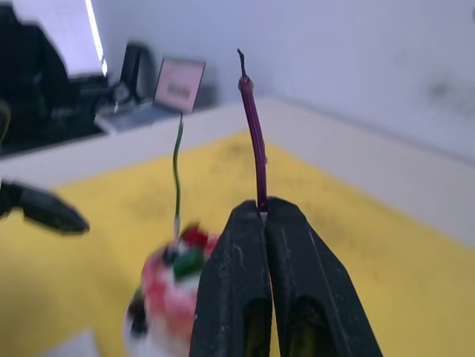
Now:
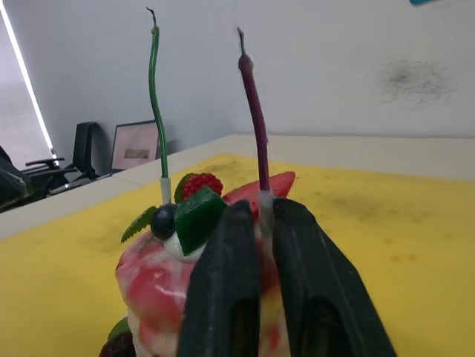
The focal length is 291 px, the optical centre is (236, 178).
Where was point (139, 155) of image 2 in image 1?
[181, 92]
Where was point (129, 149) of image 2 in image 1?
[172, 84]
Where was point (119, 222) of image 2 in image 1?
[150, 189]
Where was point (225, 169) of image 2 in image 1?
[247, 153]
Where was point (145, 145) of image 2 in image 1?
[188, 84]
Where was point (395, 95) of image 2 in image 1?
[427, 107]
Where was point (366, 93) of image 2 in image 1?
[401, 96]
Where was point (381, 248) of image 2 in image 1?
hidden
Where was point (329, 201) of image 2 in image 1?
[311, 218]
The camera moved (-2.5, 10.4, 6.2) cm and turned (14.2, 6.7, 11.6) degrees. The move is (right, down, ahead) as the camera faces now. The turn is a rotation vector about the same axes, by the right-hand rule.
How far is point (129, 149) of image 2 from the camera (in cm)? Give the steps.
Match in image 1: (172, 84)
Lens distortion: small
Without the rotation = (172, 84) rotated by (-14.2, -6.7, -11.6) degrees = (128, 175)
Disparity in y = 175 - 149 = 26 px
Pixels from centre = 175 - 178 = -3 px
Depth = (focal length * move down - pixels from centre * move ahead) / disparity = (291 * 10.4 - (-3) * 6.2) / 26 = (3026.4 - (-18.6)) / 26 = 3045 / 26 = 117.1 cm
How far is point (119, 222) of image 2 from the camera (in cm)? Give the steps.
Match in image 1: (150, 189)
Lens distortion: small
Without the rotation = (150, 189) rotated by (-14.2, -6.7, -11.6) degrees = (118, 288)
Disparity in y = 288 - 222 = 66 px
Pixels from centre = 288 - 178 = 110 px
Depth = (focal length * move down - pixels from centre * move ahead) / disparity = (291 * 10.4 - 110 * 6.2) / 66 = (3026.4 - 682) / 66 = 2344.4 / 66 = 35.5 cm
